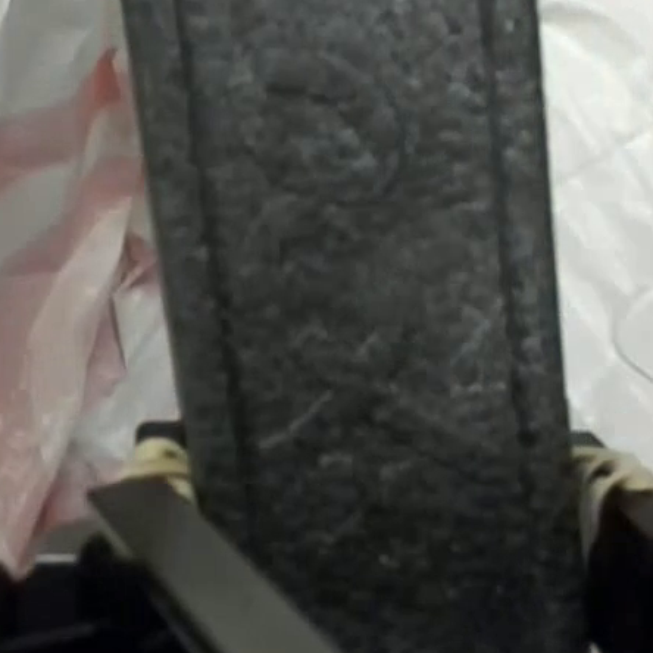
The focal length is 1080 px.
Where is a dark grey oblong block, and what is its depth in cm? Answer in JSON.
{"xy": [336, 156], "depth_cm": 13.8}
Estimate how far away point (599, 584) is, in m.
0.15
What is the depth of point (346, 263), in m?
0.14
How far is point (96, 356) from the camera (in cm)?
38.9
